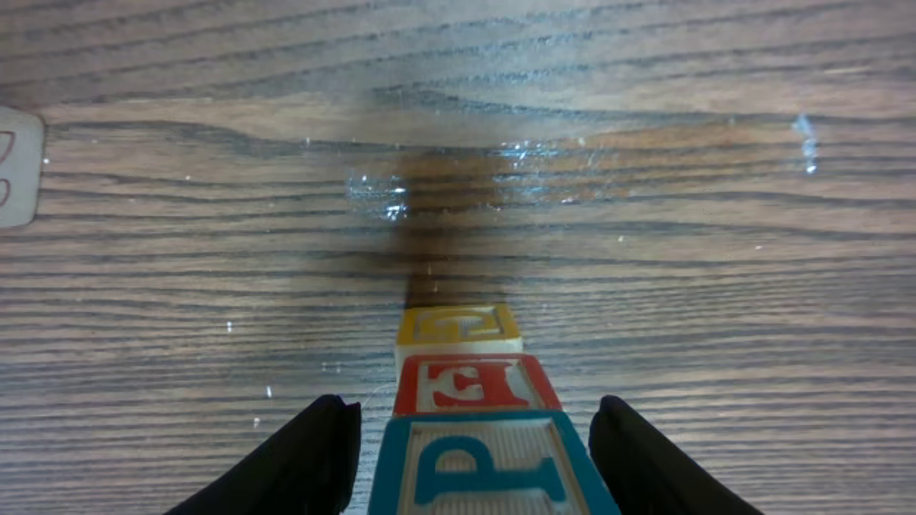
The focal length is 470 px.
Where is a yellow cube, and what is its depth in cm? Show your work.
Pixel: (447, 329)
Opposite edges: (395, 344), (513, 320)
Size in the image = sqrt((513 - 395)**2 + (344 - 320)**2) = 120 px
Real size ~ 3.1 cm
Depth = focal length * real size / size in the image = 470 * 3.1 / 120 = 12.1 cm
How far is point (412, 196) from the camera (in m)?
0.130
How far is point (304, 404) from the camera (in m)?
0.140
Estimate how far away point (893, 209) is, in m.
0.134
